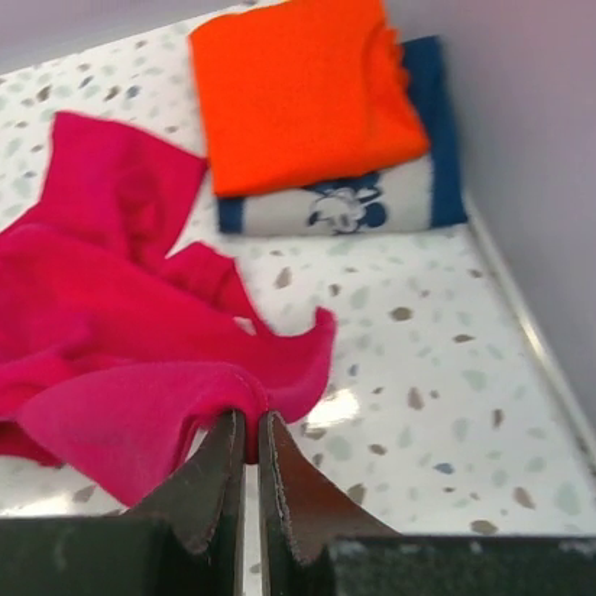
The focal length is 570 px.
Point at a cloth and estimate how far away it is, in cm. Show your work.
Location: (301, 80)
Endpoints: (202, 111), (404, 72)
Size in the image = √((404 − 202)² + (111 − 72)²) = 206 px
Physical size ≈ 18.9 cm
Depth = focal length × physical size ÷ size in the image = 570 × 18.9 ÷ 206 = 52.3 cm
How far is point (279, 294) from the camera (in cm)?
53.1
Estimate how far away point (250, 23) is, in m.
0.544
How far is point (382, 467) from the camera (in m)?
0.483
